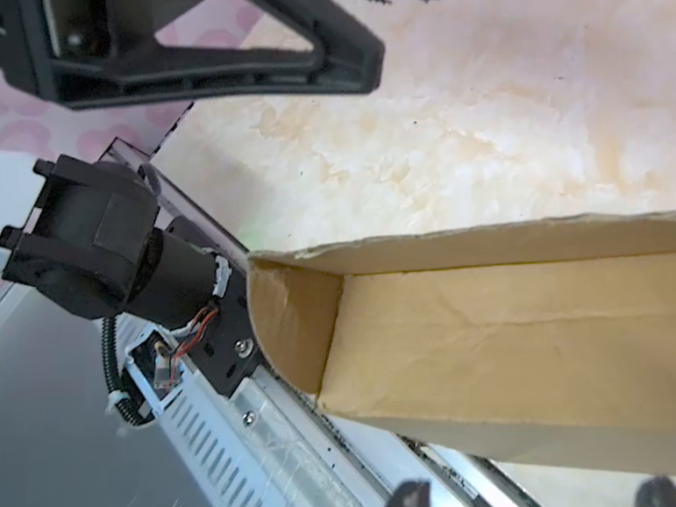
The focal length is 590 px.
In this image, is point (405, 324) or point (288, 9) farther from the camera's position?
point (405, 324)

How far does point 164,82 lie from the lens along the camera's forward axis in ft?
0.551

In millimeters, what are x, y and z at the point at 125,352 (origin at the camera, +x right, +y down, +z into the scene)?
(-169, 75, 608)

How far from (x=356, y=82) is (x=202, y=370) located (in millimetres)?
402

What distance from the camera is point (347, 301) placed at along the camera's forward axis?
243 millimetres

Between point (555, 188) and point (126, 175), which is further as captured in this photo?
point (126, 175)

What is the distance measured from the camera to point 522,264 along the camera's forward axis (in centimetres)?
19.5

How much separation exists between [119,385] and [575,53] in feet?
1.486

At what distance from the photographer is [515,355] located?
0.189m

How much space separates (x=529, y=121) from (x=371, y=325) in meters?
0.249

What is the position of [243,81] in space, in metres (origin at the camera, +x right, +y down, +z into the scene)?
(-0.022, -0.042, 0.162)

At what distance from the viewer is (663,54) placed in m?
0.357

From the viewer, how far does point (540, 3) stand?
452 mm

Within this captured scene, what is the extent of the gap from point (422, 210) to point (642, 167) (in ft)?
0.558

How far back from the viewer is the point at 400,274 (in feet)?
0.753

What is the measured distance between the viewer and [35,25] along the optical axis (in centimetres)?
15.8

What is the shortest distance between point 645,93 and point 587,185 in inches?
2.92

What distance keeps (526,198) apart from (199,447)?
0.294 metres

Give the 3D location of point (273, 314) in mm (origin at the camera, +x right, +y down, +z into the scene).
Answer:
(-19, 19, 229)

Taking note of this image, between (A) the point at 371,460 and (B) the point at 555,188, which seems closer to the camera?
(B) the point at 555,188

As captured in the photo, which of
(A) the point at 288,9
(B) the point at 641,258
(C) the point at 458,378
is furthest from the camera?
(C) the point at 458,378

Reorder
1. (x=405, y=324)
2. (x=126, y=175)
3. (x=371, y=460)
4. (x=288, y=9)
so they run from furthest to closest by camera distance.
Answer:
(x=126, y=175) > (x=371, y=460) > (x=405, y=324) > (x=288, y=9)

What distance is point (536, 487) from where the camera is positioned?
32.1 cm
